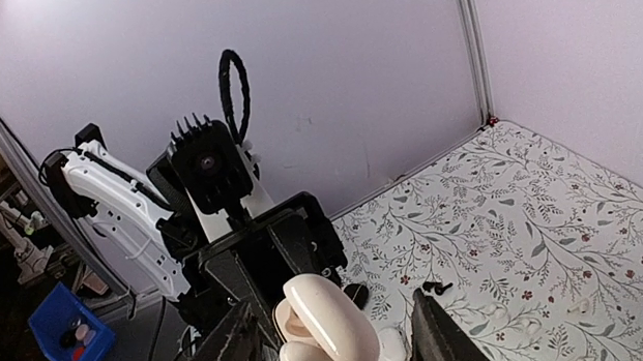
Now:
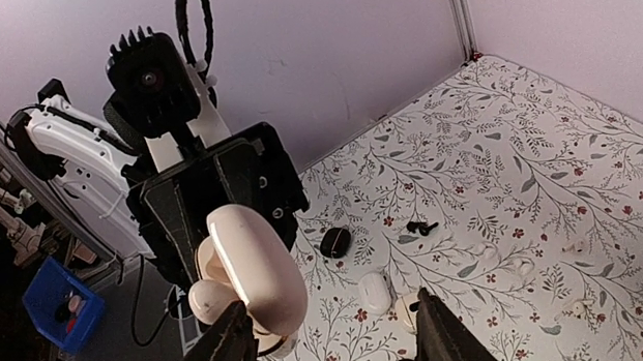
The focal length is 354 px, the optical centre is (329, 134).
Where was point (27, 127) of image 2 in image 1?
[63, 168]
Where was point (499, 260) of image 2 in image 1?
[508, 319]
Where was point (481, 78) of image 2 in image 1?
[497, 143]
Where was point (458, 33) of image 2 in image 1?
[476, 98]
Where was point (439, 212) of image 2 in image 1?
[453, 273]
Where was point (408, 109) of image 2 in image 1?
[426, 171]
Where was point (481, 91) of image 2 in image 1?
[497, 157]
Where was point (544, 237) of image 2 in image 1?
[551, 299]
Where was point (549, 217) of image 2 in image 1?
[556, 281]
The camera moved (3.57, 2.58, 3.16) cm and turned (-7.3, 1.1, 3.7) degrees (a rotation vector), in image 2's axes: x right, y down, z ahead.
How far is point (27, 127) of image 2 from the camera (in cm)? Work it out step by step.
Match in image 1: (63, 168)
Lens distortion: too large to triangulate
Depth by eye ≈ 31.8 cm
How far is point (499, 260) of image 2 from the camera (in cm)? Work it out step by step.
Match in image 1: (508, 319)
Lens distortion: too large to triangulate
Depth by eye ≈ 42.4 cm
